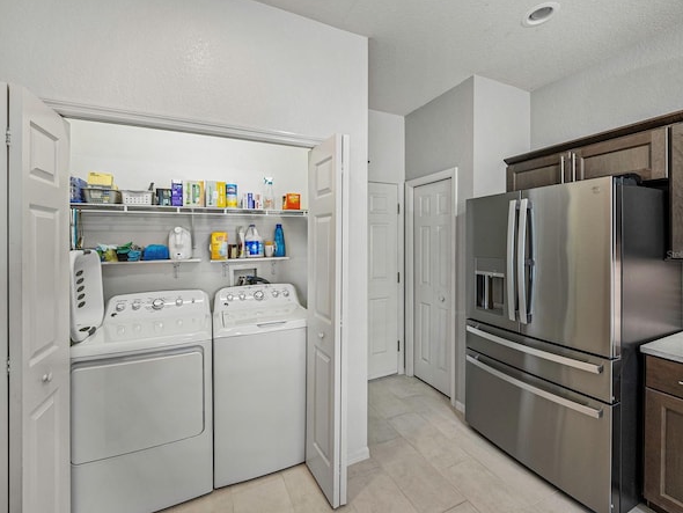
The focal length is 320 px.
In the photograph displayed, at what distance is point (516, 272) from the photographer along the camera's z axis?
201cm

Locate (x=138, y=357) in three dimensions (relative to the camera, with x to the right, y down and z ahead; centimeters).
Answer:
(-107, 53, 170)

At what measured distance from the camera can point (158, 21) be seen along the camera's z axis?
165 centimetres

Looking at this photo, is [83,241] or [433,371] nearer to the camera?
[83,241]

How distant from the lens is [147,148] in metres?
2.43

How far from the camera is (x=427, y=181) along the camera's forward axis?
314 cm

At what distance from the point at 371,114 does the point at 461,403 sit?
2.90m

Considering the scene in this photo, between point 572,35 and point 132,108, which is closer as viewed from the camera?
point 132,108

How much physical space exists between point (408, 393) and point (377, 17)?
3.06 m

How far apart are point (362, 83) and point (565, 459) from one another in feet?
8.46

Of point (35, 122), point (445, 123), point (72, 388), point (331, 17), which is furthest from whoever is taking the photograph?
point (445, 123)

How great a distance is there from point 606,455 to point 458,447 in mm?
899

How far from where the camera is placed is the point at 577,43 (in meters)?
2.21

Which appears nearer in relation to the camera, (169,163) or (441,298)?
(169,163)

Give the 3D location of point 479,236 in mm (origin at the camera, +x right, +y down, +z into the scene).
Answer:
(1011, -145, 2350)

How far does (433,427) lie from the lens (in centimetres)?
256

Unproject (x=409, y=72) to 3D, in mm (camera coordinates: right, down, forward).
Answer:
(551, -1499, 2604)

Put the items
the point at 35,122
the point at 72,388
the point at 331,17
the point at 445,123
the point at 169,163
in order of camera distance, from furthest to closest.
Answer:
1. the point at 445,123
2. the point at 169,163
3. the point at 331,17
4. the point at 72,388
5. the point at 35,122

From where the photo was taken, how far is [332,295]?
5.64 feet

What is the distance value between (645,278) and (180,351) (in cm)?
260

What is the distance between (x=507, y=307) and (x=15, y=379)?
2448 mm

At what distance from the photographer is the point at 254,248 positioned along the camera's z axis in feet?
8.67

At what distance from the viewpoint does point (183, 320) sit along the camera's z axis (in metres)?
2.09
